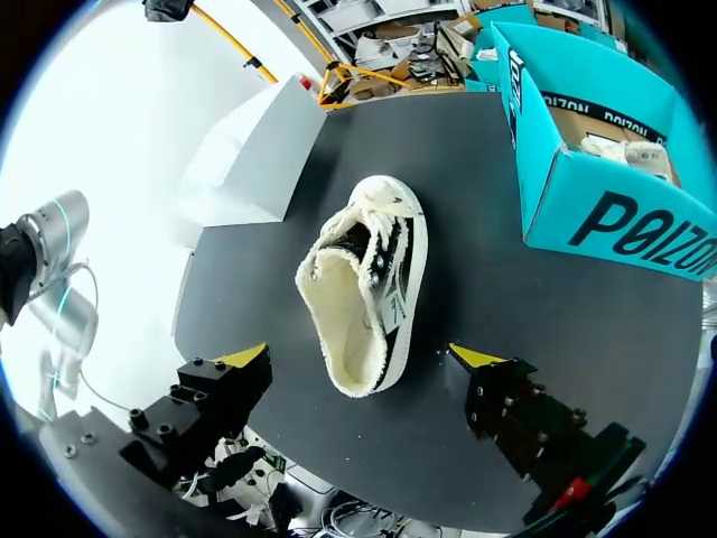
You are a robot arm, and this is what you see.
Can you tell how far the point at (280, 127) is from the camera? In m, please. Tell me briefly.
The point at (280, 127) is at a depth of 0.365 m.
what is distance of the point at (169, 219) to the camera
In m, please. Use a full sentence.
The point at (169, 219) appears at a camera distance of 1.091 m.
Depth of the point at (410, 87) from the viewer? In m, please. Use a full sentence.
The estimated depth of the point at (410, 87) from the camera is 1.337 m.
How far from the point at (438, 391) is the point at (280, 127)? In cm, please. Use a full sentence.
The vector from the point at (280, 127) to the point at (438, 391) has a length of 47.9 cm.
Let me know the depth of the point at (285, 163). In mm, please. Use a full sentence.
Along the camera's viewing axis, the point at (285, 163) is 395 mm out.
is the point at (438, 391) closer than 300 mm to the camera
yes
